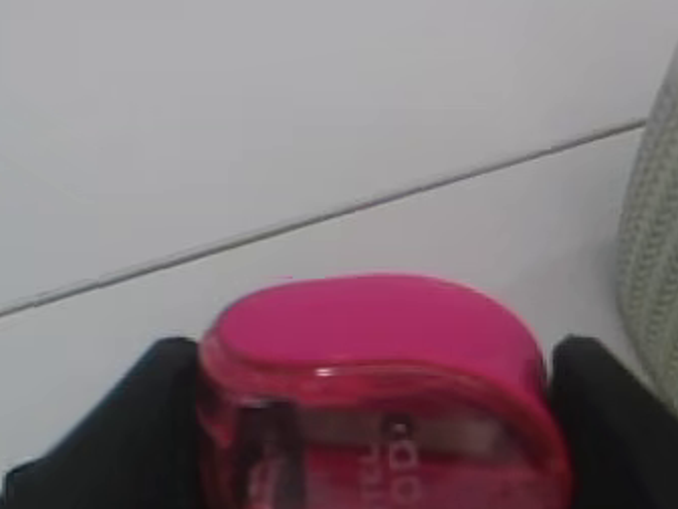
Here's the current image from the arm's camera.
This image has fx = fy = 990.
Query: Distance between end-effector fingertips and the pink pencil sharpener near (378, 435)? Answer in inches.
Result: 0.7
